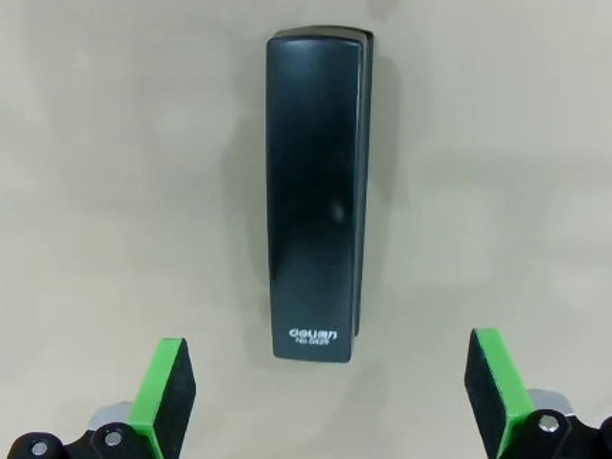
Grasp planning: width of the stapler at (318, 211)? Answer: approximately 0.029 m
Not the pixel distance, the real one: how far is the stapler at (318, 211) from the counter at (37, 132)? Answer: approximately 0.141 m
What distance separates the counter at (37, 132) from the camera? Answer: approximately 0.207 m
